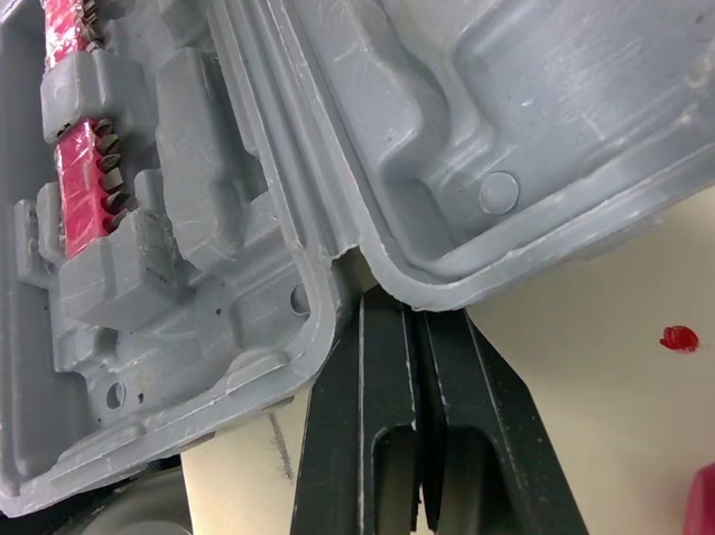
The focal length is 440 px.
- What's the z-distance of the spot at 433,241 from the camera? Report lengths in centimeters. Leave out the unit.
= 7.7
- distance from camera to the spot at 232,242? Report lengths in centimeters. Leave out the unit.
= 10.5
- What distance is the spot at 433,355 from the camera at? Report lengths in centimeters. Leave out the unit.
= 6.7
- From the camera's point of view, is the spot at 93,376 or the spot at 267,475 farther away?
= spot at 93,376
